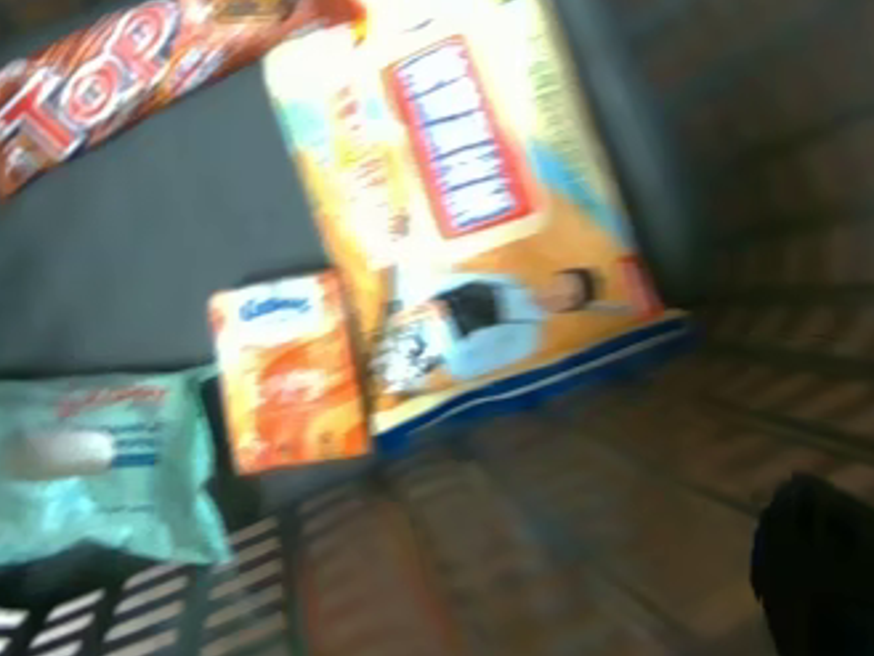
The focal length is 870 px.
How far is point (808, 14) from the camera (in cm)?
28.8
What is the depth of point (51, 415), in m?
0.34
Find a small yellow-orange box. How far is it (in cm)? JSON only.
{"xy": [280, 320], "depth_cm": 34.7}
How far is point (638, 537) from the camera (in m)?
0.23
